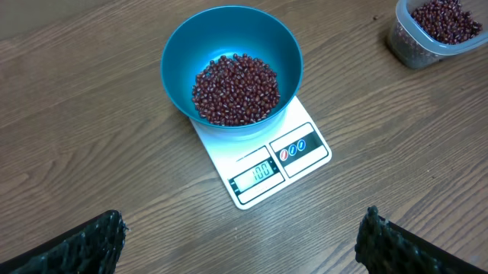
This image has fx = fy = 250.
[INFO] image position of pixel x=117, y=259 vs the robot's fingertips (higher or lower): lower
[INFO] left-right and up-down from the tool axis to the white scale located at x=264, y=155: right: 1 inch / down: 4 inches
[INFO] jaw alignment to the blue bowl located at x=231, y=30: left: 1 inch; up: 2 inches
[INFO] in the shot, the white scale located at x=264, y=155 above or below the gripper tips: above
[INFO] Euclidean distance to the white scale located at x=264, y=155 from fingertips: 10 inches
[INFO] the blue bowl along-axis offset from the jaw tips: 12 inches
